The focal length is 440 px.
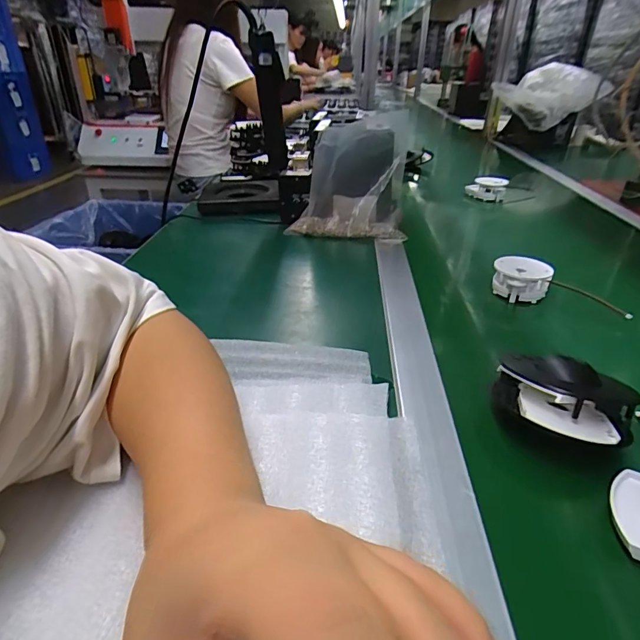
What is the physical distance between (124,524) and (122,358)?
0.097m

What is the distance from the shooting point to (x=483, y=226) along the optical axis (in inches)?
38.13

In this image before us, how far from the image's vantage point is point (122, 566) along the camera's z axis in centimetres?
23.2

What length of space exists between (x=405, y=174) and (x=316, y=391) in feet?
2.911

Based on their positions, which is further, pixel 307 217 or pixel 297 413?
pixel 307 217

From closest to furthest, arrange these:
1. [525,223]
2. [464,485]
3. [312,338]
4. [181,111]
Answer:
[464,485], [312,338], [525,223], [181,111]

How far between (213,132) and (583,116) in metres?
1.177

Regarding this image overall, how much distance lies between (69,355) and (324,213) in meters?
0.504

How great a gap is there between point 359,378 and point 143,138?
197.3 centimetres

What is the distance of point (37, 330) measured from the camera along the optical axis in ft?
0.763

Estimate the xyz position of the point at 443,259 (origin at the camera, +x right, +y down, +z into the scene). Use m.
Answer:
(0.320, -0.158, 1.146)

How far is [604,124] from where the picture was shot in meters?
1.384

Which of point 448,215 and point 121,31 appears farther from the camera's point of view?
point 121,31

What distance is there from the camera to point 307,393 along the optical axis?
35.4 cm

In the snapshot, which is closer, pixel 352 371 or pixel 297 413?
pixel 297 413

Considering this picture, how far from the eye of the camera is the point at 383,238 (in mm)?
677

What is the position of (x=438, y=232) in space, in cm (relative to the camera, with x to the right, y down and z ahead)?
(28.7, -21.1, 106.7)

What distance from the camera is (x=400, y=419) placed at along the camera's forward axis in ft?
1.029

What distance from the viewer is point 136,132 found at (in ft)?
6.455

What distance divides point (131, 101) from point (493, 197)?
1983 millimetres

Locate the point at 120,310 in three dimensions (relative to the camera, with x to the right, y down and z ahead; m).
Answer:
(-0.130, -0.006, 0.289)

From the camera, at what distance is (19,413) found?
0.712ft

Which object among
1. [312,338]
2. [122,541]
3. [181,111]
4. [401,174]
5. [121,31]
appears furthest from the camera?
[121,31]
